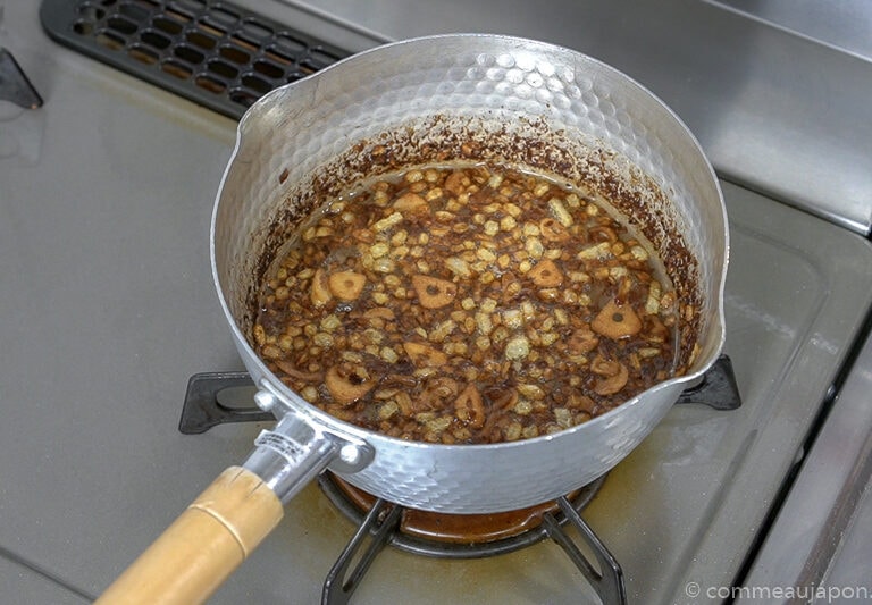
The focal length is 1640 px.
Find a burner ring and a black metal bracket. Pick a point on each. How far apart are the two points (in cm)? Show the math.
Burner ring: pixel (457, 527), depth ≈ 63.0 cm
Black metal bracket: pixel (216, 405), depth ≈ 64.9 cm
Gap in the image plane ≈ 10.5 cm
Depth gap = 64.9 − 63.0 = 1.9 cm
Distance = √(gap in the image plane² + depth gap²) = √(10.5² + 1.9²) = 10.7 cm
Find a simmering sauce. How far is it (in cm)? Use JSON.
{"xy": [464, 307], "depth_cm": 66.1}
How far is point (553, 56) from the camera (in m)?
0.67
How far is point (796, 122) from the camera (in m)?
0.75
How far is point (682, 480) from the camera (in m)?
0.65
